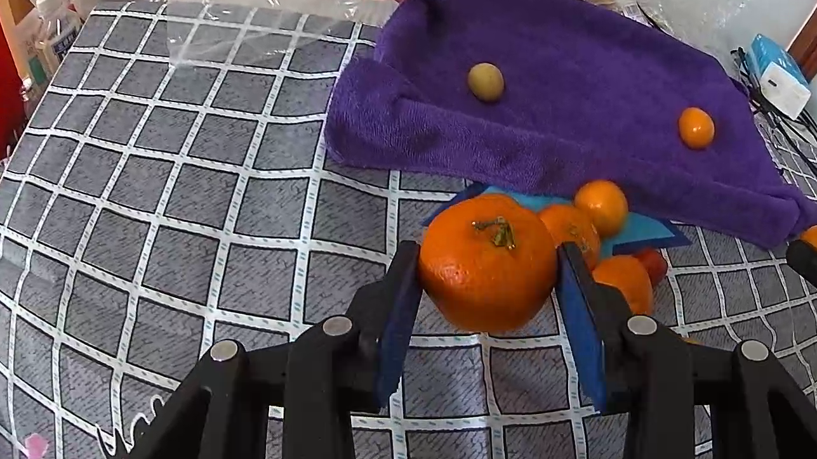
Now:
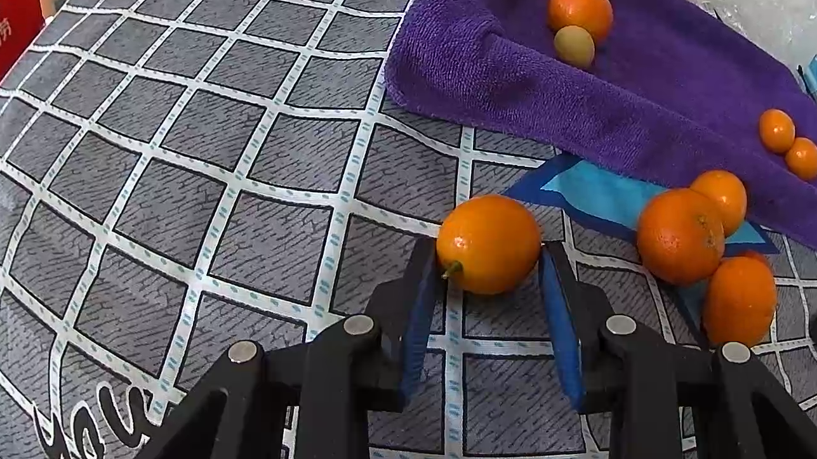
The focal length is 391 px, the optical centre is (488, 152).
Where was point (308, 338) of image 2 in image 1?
[290, 341]
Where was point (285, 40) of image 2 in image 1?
[245, 110]
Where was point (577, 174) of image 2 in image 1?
[485, 199]
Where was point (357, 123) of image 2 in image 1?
[307, 180]
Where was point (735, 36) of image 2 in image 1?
[659, 36]
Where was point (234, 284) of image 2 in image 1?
[236, 312]
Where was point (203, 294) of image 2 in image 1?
[216, 322]
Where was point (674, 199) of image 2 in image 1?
[560, 216]
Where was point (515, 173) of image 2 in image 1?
[432, 206]
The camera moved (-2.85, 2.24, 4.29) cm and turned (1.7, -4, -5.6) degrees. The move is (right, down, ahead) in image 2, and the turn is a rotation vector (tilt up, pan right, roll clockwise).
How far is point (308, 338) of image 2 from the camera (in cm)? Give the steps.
Match in image 1: (290, 341)
Lens distortion: too large to triangulate
Depth ≈ 9.3 cm
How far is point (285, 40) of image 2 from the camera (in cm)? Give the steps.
Match in image 1: (245, 110)
Lens distortion: too large to triangulate
Depth ≈ 16.7 cm
